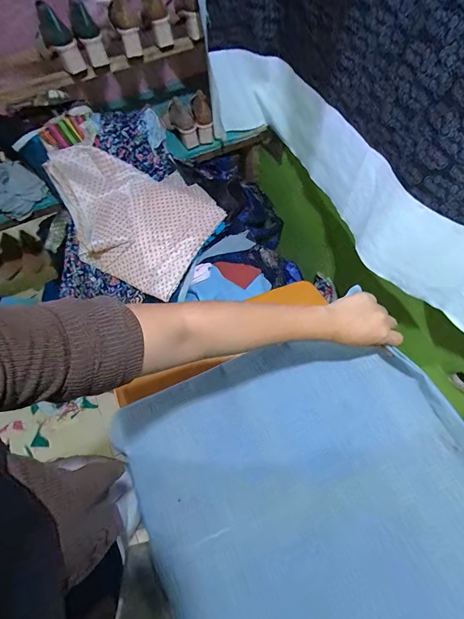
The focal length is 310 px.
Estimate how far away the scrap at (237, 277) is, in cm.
87.2
